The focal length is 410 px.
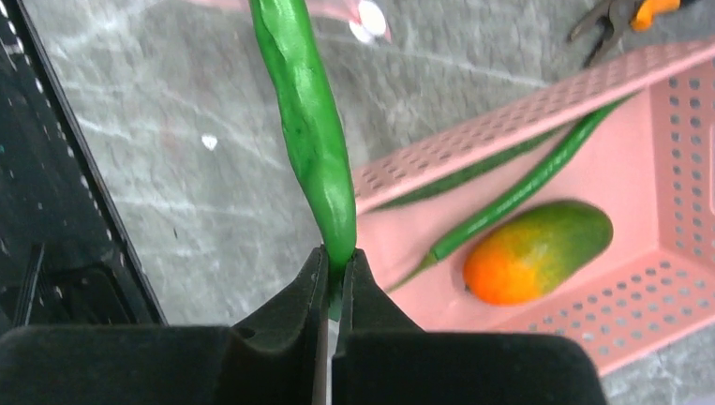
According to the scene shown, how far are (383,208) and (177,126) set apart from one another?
0.153m

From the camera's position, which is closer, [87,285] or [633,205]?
[87,285]

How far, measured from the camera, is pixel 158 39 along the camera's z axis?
243mm

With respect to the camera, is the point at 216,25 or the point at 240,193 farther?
the point at 240,193

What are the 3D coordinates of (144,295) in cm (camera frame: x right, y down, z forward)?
(-15.5, 6.8, 29.4)

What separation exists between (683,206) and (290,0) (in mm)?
367

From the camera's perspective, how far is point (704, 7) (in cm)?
31.1

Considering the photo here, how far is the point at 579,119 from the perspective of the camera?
0.314 metres

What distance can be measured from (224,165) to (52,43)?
0.117 m

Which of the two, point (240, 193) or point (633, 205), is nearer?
point (240, 193)

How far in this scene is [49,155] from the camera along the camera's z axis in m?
0.250

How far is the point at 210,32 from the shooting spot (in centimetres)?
24.7

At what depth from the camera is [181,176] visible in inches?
10.72

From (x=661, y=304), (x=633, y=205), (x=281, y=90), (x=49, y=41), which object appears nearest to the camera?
(x=281, y=90)

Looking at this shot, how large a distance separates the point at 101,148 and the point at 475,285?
10.86 inches

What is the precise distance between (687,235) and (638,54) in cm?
16.4

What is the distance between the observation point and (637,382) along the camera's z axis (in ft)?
1.478

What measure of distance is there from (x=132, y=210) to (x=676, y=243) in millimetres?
443

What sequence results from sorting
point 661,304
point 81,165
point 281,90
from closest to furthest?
1. point 281,90
2. point 81,165
3. point 661,304

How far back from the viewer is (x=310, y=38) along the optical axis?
0.413ft

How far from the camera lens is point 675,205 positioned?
0.343m

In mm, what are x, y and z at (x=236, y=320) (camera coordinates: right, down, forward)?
(-95, 92, 317)

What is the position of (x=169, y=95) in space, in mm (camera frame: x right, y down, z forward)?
(-119, -67, 254)
